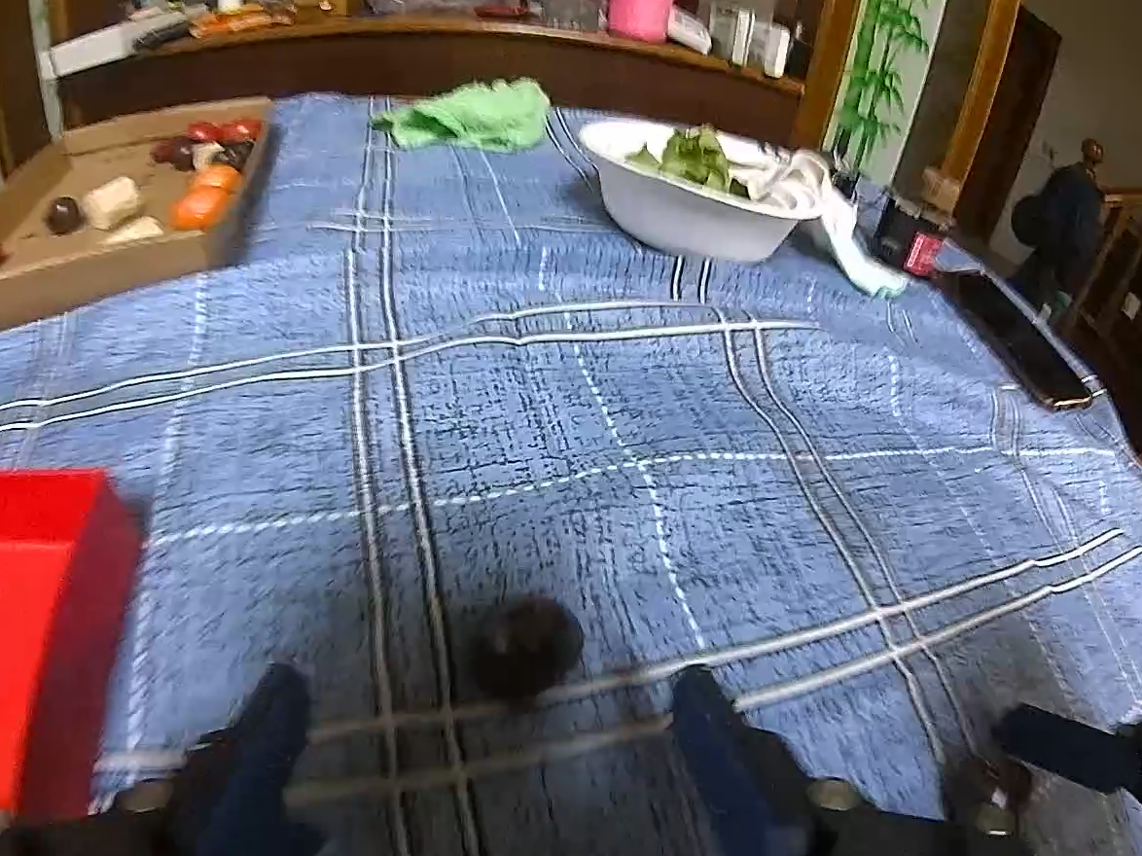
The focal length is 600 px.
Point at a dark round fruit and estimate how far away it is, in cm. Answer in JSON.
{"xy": [527, 641], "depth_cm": 13.4}
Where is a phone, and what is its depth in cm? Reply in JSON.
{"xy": [986, 307], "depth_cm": 32.5}
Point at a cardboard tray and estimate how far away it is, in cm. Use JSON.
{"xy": [46, 277], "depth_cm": 21.0}
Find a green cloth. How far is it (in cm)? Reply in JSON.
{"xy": [505, 115], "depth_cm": 41.4}
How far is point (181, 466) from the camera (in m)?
0.184
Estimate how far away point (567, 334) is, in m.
0.239
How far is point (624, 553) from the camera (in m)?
0.174
